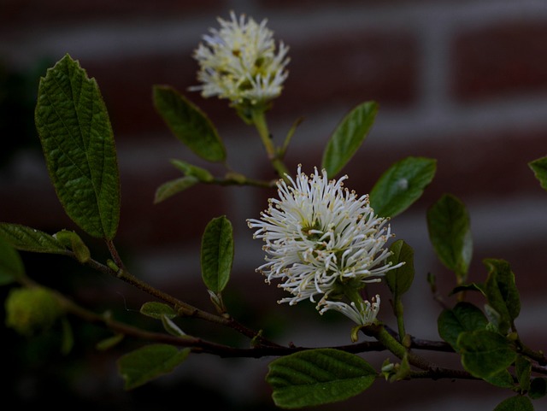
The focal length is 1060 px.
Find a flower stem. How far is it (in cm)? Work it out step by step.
Pixel: (268, 142)
Edges: (255, 108), (285, 179)
Size in the image = sqrt((285 - 255)^2 + (179 - 108)^2) = 77 px
Physical size ≈ 2.7 cm
Depth = focal length * physical size / size in the image = 1060 * 2.7 / 77 = 37.2 cm
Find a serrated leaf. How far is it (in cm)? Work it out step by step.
Pixel: (79, 147)
Edges: (59, 61), (103, 237)
Size in the image = sqrt((103 - 59)^2 + (237 - 61)^2) = 181 px
Physical size ≈ 5.0 cm
Depth = focal length * physical size / size in the image = 1060 * 5.0 / 181 = 29.3 cm
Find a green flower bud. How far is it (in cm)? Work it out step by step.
Pixel: (32, 310)
Edges: (6, 311), (61, 308)
Size in the image = sqrt((61 - 6)^2 + (311 - 308)^2) = 55 px
Physical size ≈ 1.3 cm
Depth = focal length * physical size / size in the image = 1060 * 1.3 / 55 = 25.1 cm
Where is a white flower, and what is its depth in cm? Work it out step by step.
Pixel: (324, 244)
Edges: (278, 183), (375, 316)
Size in the image = sqrt((375 - 278)^2 + (316 - 183)^2) = 165 px
Physical size ≈ 4.6 cm
Depth = focal length * physical size / size in the image = 1060 * 4.6 / 165 = 29.6 cm
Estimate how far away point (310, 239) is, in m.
0.30
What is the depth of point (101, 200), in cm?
29.7
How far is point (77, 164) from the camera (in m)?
0.29
